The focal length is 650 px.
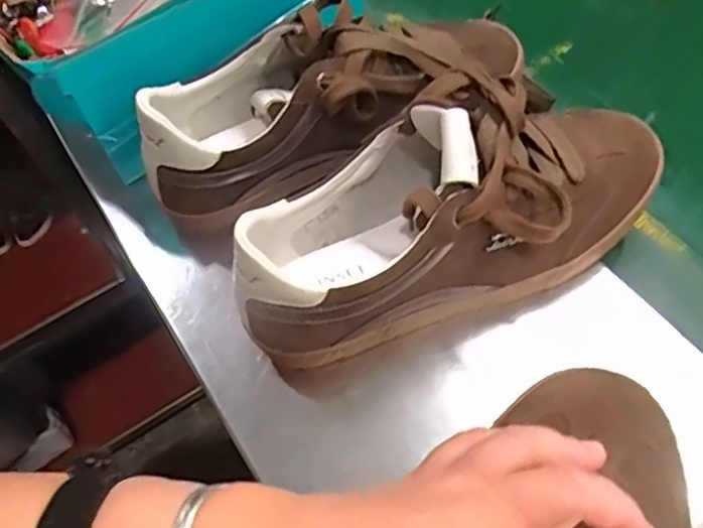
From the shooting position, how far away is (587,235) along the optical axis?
14.21 inches

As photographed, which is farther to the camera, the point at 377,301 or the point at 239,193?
the point at 239,193

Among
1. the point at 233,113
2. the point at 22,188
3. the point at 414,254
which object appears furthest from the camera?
the point at 22,188

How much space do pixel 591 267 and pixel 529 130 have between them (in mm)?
91

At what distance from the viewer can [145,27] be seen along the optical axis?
1.246ft

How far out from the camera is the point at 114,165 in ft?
1.460

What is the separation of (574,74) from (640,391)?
0.296 metres

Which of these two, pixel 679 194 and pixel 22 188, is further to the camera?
pixel 22 188

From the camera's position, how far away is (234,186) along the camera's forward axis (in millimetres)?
397

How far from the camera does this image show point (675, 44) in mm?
522

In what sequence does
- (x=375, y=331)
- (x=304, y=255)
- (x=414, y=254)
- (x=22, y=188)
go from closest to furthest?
(x=414, y=254)
(x=375, y=331)
(x=304, y=255)
(x=22, y=188)

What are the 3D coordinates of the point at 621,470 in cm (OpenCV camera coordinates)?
(11.4, 8.7, 27.5)

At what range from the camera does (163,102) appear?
1.318ft

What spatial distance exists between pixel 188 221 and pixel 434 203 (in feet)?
0.595

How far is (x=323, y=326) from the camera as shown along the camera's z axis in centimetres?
33.8

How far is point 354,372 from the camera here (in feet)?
1.283

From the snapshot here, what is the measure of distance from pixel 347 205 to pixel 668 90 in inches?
11.27

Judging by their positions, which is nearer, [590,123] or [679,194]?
[590,123]

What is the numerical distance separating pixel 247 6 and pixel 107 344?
0.837 metres

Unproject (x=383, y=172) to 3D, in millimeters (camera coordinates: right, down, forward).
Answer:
(18, -52, 375)

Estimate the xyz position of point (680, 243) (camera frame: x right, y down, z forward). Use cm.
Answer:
(21.6, -1.4, 42.7)

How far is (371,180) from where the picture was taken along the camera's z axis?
0.376m

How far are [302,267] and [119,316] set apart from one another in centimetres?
78.9
